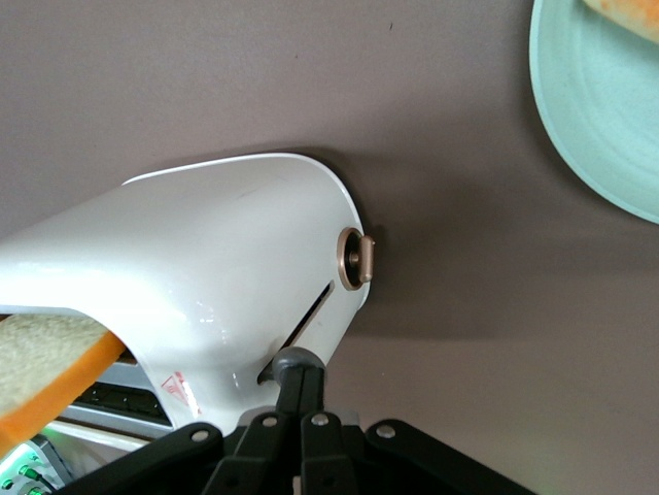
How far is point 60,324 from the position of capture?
20.7cm

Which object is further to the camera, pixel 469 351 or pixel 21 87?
pixel 21 87

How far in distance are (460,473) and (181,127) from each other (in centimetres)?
29.6

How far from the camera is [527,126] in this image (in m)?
0.22

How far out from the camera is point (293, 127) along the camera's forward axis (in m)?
0.27

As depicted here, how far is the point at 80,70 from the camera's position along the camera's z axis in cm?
31.3

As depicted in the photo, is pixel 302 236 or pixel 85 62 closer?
pixel 302 236

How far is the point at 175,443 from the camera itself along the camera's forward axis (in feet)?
0.32

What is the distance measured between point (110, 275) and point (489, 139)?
0.21 m

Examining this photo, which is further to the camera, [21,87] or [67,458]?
[67,458]

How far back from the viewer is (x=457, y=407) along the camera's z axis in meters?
0.34

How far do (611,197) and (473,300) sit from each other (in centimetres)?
11.2

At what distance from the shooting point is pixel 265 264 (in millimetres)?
181

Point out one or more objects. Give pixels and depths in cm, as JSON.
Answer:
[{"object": "round bronze knob", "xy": [356, 259], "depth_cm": 25.0}, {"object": "grey toaster button", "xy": [296, 361], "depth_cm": 15.5}]

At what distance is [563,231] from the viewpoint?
0.776 ft

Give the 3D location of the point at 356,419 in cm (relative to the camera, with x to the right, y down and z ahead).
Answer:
(0.7, 5.6, 13.0)

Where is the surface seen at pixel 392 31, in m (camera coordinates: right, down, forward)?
(0.033, -0.121, 0.220)
